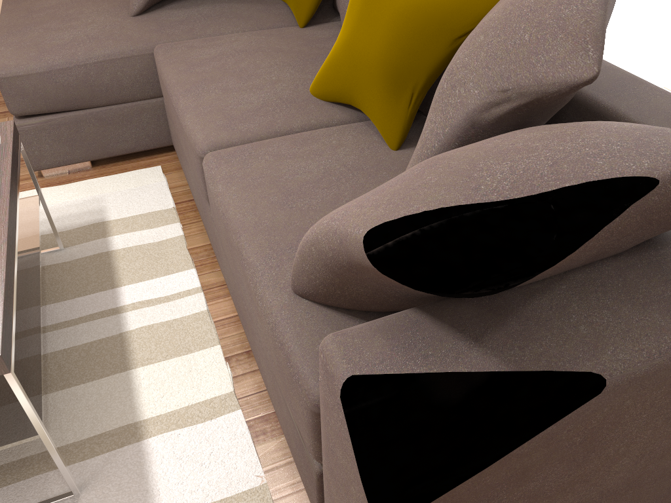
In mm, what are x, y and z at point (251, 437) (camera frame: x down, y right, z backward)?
(526, -238, -1640)

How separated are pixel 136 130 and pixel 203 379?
144 cm

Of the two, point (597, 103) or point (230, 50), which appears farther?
point (230, 50)

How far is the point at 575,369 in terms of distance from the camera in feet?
2.85

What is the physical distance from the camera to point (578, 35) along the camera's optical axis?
1.09 m

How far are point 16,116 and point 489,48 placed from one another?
7.10ft

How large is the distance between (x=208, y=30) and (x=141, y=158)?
0.70 meters

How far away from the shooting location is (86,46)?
250cm

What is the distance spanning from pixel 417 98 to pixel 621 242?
89 cm

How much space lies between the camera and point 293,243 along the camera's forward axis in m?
1.42

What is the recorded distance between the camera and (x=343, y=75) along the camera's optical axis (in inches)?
74.4

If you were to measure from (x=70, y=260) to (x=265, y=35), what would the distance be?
49.6 inches

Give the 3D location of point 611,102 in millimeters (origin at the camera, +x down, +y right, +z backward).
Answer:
(-401, 743, -1563)

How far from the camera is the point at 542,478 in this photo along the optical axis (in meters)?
0.98

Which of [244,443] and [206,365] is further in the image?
[206,365]

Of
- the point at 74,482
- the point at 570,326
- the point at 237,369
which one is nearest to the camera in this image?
the point at 570,326

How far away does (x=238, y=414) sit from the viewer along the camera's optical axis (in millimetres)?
1702

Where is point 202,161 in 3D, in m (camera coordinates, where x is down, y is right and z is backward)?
(-0.29, -0.42, -1.86)

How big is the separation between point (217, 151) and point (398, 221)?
0.71 metres

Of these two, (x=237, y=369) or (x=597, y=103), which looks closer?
(x=597, y=103)

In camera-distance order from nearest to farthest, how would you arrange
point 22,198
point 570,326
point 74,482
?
point 570,326 < point 74,482 < point 22,198

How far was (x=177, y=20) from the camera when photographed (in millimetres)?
2687

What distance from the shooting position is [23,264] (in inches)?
71.8
